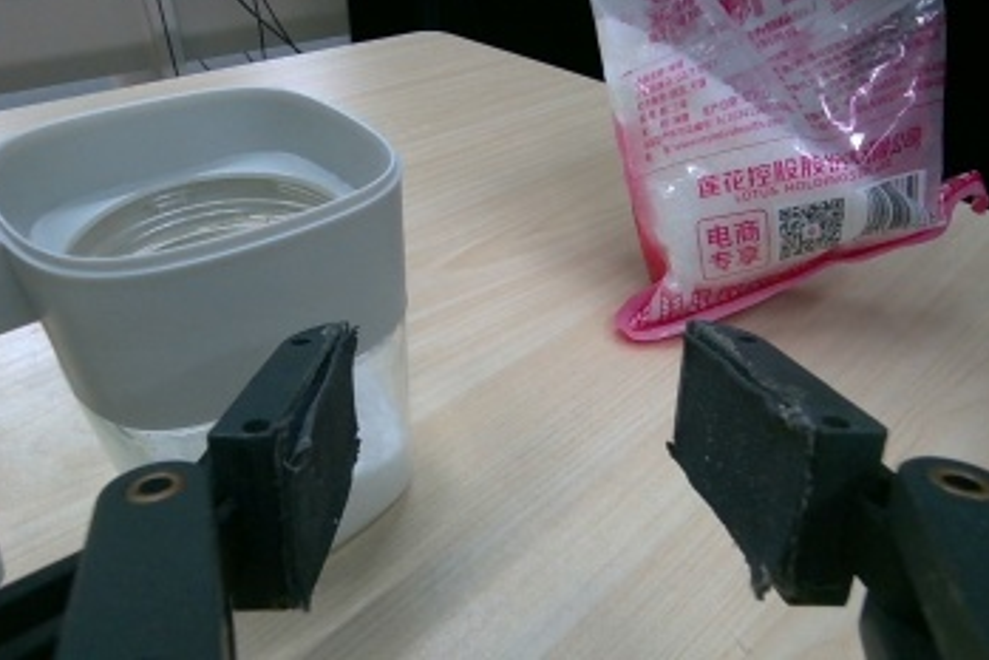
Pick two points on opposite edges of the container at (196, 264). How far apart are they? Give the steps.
Real size ≈ 6.8 cm
Edge pixels: (43, 324), (403, 309)
Size in pixels = √((403 - 43)² + (324 - 309)²) = 360 px
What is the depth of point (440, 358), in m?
0.237
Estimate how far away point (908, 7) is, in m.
0.239
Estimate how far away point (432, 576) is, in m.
0.168
